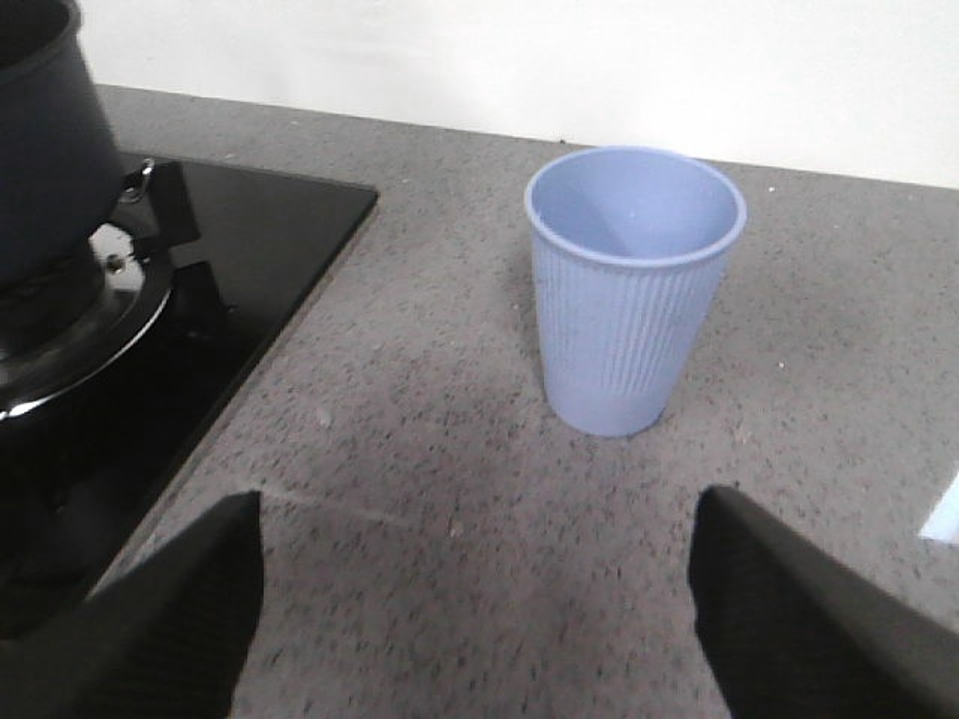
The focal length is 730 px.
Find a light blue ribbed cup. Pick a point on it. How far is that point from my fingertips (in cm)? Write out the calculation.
Where the fingertips would meet: at (489, 542), depth ≈ 11.7 cm
Light blue ribbed cup: at (637, 225), depth ≈ 31.3 cm
Ahead = object depth - fingertip depth = 31.3 - 11.7 = 19.6 cm
Right of the fingertips ≈ 6.4 cm
Down from the fingertips ≈ -8.2 cm
Total distance = √(ahead² + right² + down²) = √(19.6² + 6.4² + (-8.2)²) = 22.2 cm
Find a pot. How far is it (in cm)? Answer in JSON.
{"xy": [62, 171], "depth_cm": 31.1}
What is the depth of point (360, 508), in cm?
30.7
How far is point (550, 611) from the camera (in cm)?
27.3
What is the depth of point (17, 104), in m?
0.283
